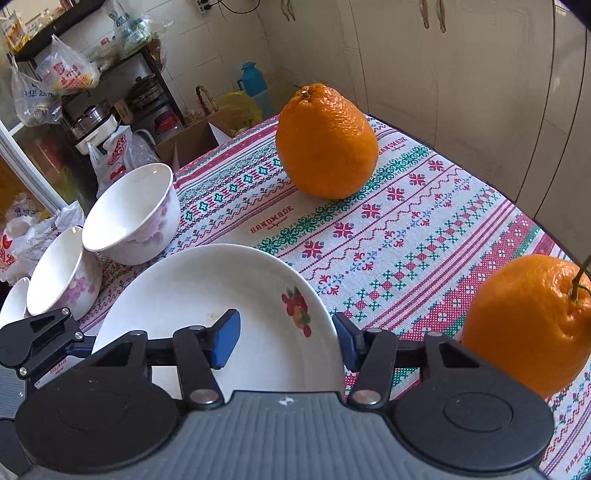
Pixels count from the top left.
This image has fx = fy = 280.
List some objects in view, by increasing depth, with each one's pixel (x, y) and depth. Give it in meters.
- white plate: [288, 340], 0.146 m
- orange fruit: [326, 146], 0.178 m
- white floral bowl: [67, 275], 0.250 m
- white floral bowl: [138, 216], 0.272 m
- white cabinet: [399, 55], 0.711 m
- metal cooking pot: [93, 116], 0.953 m
- cardboard box: [195, 140], 0.969 m
- plastic bag: [127, 151], 1.010 m
- metal cooking pot: [146, 90], 1.117 m
- black metal rack: [167, 99], 1.125 m
- blue plastic jug: [252, 81], 1.338 m

